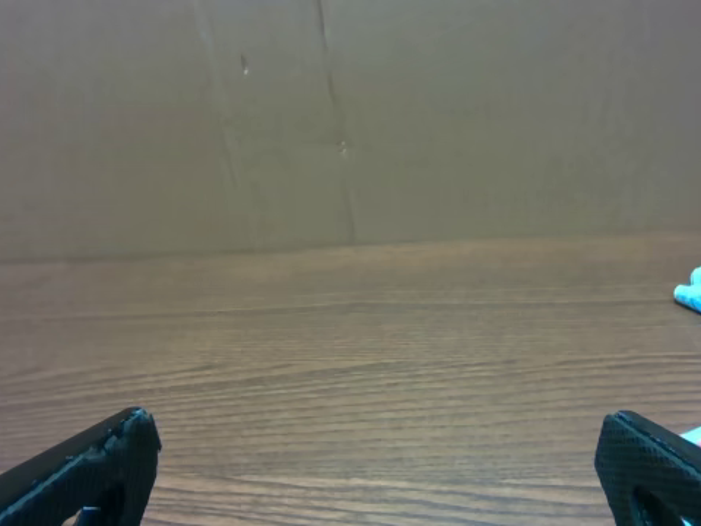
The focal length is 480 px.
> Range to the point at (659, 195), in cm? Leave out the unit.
55.3
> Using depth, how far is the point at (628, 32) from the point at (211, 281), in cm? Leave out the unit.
55.6
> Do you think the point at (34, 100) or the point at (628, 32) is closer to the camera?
point at (628, 32)
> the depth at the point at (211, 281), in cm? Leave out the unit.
60.5
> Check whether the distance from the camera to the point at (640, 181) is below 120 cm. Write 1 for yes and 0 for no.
1
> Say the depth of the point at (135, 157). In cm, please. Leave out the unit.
64.2
